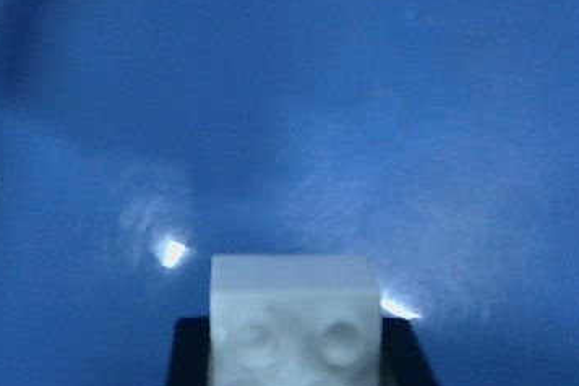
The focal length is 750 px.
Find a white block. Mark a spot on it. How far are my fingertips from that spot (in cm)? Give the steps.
Where the fingertips would meet: at (299, 356), depth ≈ 16.0 cm
White block: at (294, 352), depth ≈ 14.0 cm
Ahead = object depth − fingertip depth = 14.0 − 16.0 = -2.0 cm
Right of the fingertips ≈ -0.2 cm
Down from the fingertips ≈ -0.8 cm
Total distance = √(ahead² + right² + down²) = √((-2.0)² + (-0.2)² + (-0.8)²) = 2.2 cm
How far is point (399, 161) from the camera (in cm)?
20.8
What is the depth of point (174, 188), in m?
0.207
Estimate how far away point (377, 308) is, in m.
0.142
